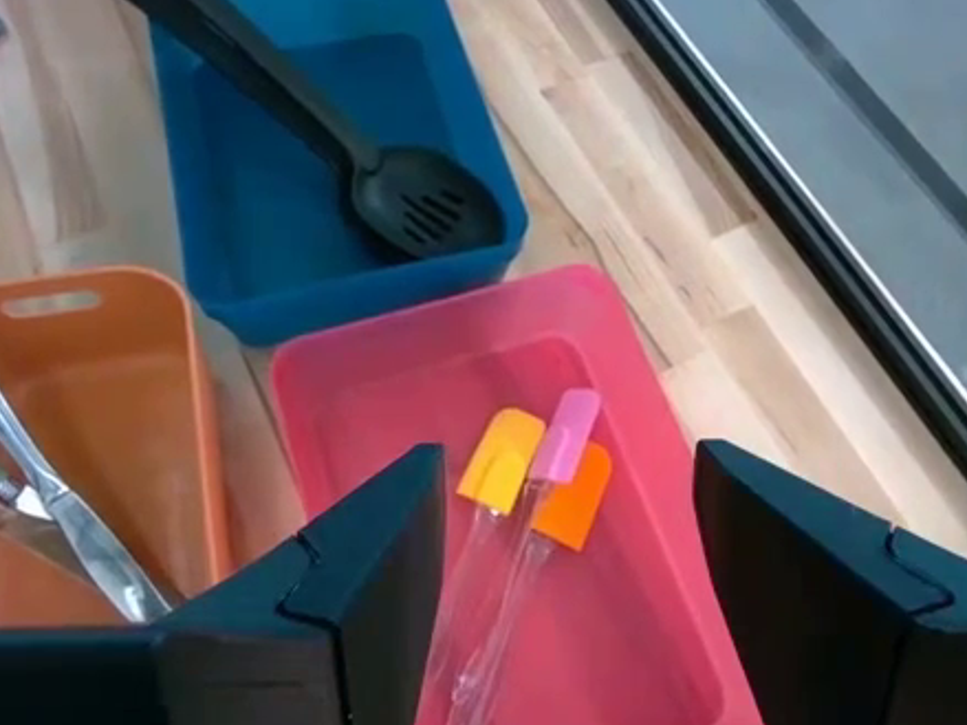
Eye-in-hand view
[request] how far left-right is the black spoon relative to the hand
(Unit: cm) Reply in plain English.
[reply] I'd say 7.1cm to the left.
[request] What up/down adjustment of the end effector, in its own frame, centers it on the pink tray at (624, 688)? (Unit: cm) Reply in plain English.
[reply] Shift 23.6cm down.
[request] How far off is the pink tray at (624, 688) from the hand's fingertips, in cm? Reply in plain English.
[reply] Something like 30.5cm.
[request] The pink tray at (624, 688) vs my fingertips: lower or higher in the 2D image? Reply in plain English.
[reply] In the 2D image, the pink tray at (624, 688) appears lower than the fingertips.
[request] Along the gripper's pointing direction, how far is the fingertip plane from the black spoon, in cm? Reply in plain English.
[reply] It's 35.1cm.
